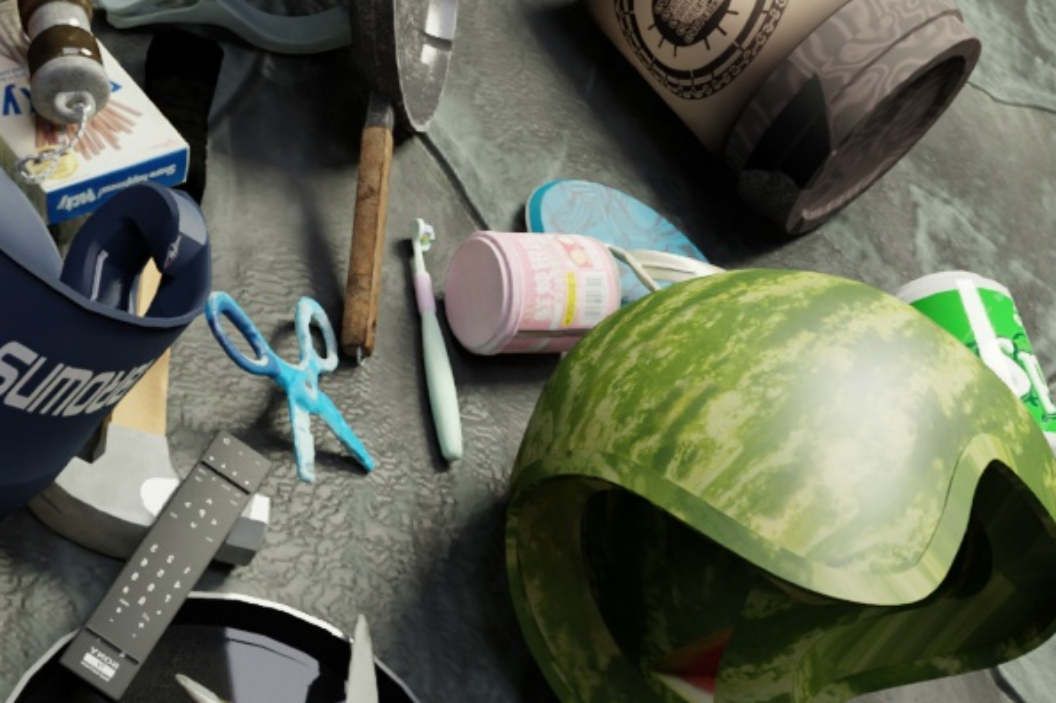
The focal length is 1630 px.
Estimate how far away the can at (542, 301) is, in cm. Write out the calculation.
Opposite edges: (442, 293), (620, 293)
True span ≈ 9.9 cm
Span in the image = 620 - 442 = 178 px
Depth = focal length * true span / span in the image = 1630 * 9.9 / 178 = 90.7 cm
